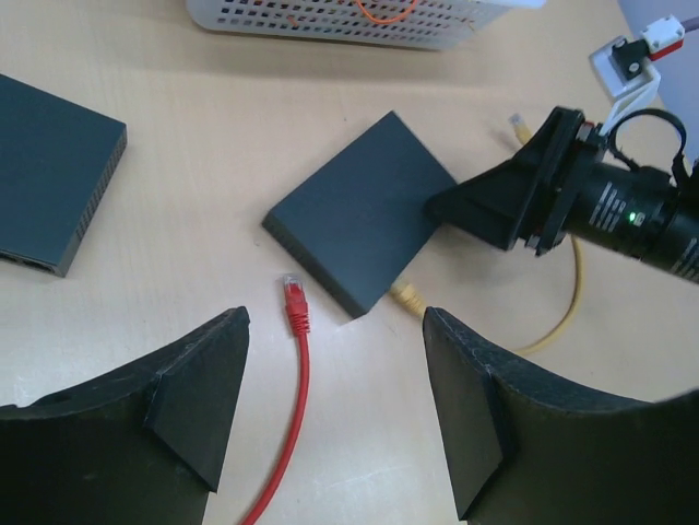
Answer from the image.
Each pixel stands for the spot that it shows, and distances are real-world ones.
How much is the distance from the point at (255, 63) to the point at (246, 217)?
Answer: about 0.138 metres
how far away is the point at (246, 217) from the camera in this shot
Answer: about 0.306 metres
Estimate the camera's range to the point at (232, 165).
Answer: about 0.314 metres
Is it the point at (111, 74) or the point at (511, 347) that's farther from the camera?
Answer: the point at (511, 347)
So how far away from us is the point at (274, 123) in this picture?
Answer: about 0.341 metres
